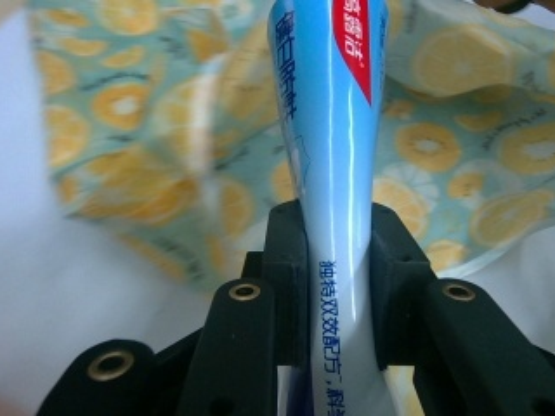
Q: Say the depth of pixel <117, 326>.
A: 8.2 inches
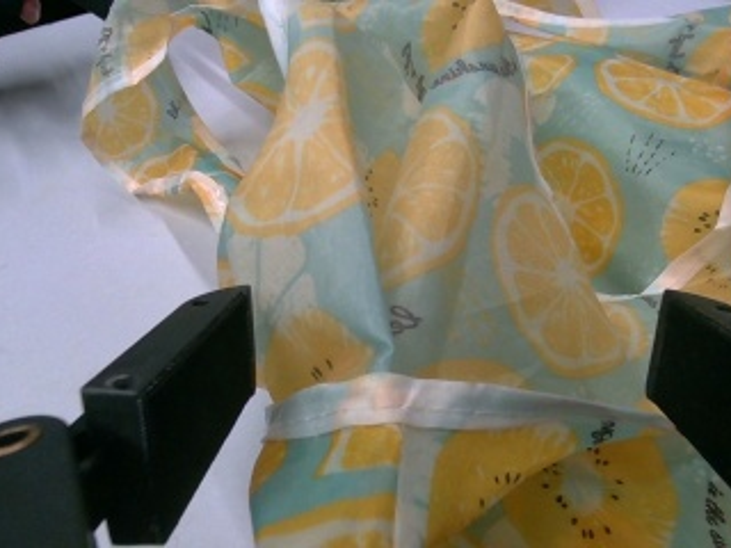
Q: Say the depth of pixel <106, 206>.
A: 11.0 inches
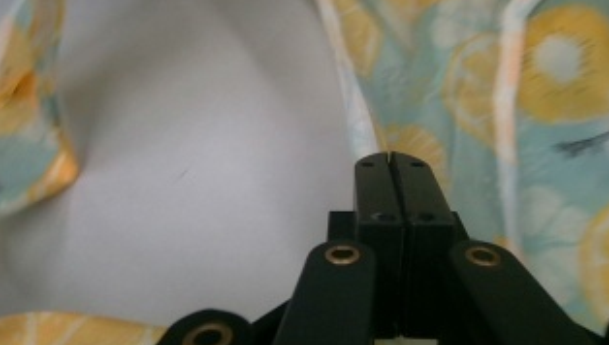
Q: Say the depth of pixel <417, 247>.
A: 2.9 inches
